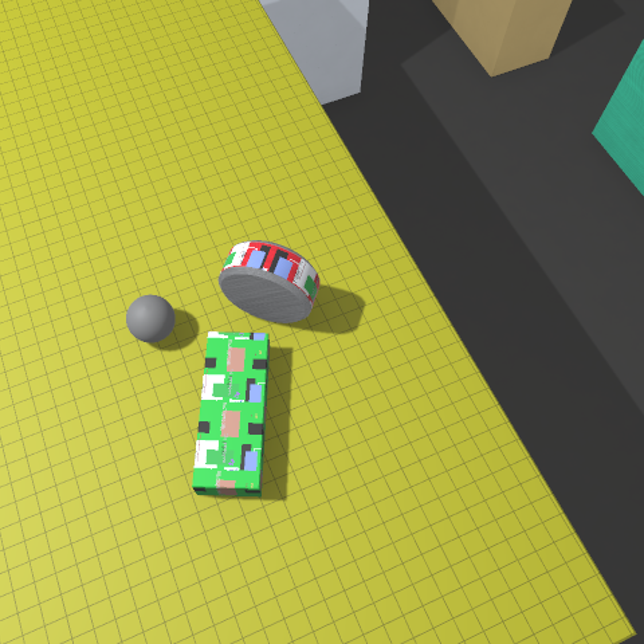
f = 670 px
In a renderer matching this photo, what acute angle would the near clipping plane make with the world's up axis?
About 63°.
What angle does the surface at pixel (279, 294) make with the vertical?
About 0°.
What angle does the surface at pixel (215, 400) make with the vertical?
About 90°.
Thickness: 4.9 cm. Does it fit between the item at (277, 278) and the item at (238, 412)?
No.
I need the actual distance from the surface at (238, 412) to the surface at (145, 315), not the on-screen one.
About 11.7 cm.
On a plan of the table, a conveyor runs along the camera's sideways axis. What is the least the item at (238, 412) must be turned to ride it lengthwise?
About 89°.
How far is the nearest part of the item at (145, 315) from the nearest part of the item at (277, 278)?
About 4.6 cm.
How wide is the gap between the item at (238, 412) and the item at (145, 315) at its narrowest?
About 3.4 cm.
